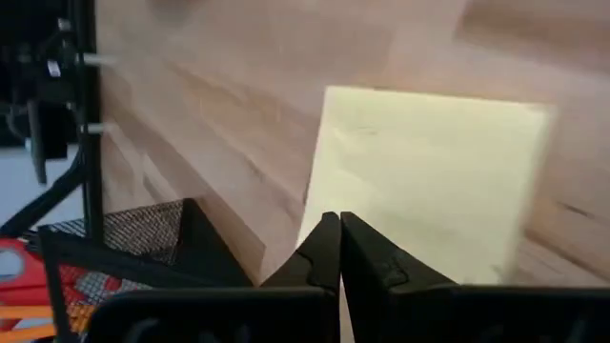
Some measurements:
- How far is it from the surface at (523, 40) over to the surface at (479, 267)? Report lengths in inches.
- 2.9 in.
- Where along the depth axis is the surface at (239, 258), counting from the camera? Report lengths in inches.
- 8.8 in.
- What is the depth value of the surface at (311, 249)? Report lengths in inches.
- 2.9 in.
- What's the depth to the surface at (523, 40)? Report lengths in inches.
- 3.5 in.
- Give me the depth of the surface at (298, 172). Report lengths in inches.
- 6.5 in.
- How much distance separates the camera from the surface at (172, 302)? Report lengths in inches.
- 1.3 in.
